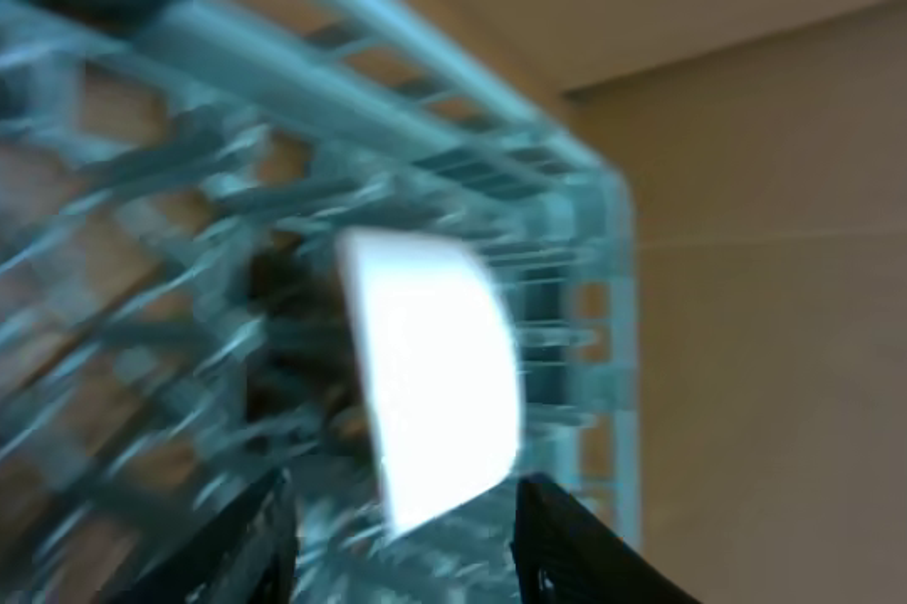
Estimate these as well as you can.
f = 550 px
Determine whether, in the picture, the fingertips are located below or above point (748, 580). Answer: above
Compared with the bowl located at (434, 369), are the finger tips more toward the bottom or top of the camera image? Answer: bottom
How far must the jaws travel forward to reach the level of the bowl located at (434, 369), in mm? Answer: 77mm
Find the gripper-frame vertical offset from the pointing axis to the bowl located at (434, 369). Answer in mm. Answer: 22mm down
